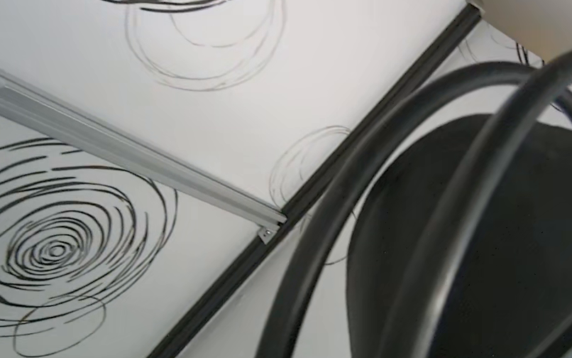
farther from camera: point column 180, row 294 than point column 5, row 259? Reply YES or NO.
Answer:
YES
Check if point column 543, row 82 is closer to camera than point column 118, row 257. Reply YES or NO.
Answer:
YES
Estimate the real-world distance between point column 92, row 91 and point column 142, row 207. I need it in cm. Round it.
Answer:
Around 21 cm, point to point.
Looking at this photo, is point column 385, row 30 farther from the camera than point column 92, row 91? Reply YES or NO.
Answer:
YES
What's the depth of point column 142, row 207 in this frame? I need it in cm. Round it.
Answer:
75 cm from the camera.
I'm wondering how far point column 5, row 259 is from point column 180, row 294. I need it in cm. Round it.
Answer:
Straight line: 30 cm.
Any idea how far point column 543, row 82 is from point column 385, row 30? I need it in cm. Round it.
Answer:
The distance is about 71 cm.
